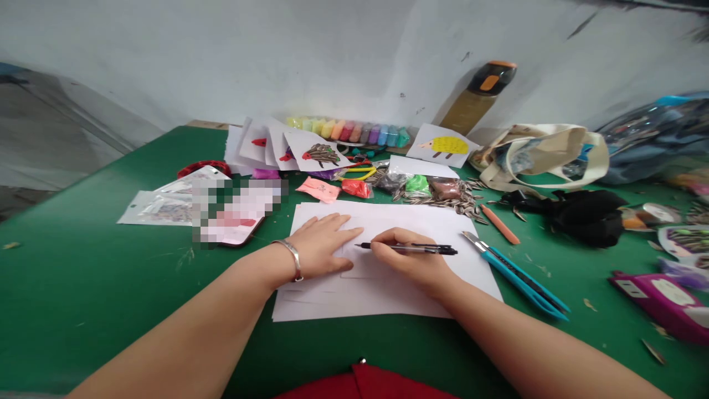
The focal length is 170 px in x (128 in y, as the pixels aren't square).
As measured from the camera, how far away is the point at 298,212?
30.9 cm

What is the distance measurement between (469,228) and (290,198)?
344mm

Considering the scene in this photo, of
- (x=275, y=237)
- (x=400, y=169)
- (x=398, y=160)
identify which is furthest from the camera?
(x=398, y=160)

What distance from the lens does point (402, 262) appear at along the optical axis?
0.641 ft

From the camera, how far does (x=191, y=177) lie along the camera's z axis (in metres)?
0.33

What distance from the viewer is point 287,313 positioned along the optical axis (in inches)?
8.11

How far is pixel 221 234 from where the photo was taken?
0.845 feet

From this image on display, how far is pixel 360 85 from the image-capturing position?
0.40 metres

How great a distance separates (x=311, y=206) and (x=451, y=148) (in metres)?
0.39

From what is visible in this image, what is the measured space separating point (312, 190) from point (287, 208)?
0.07m

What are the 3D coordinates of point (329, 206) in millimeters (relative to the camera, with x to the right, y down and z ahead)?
(-43, 18, 321)

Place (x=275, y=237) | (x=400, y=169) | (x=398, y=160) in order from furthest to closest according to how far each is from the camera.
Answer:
(x=398, y=160) > (x=400, y=169) > (x=275, y=237)

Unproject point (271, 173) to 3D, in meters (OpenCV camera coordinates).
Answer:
(-0.165, -0.070, 0.348)

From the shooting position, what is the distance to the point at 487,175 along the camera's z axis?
39.8cm

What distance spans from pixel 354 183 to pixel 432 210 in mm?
169

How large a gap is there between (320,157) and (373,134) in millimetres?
175

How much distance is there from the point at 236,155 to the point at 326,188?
0.17m

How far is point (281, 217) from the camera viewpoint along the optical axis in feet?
0.98

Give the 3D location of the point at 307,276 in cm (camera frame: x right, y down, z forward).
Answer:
(-4.7, 10.7, 17.9)

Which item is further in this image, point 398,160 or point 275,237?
point 398,160

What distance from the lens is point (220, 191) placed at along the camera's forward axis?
340 millimetres
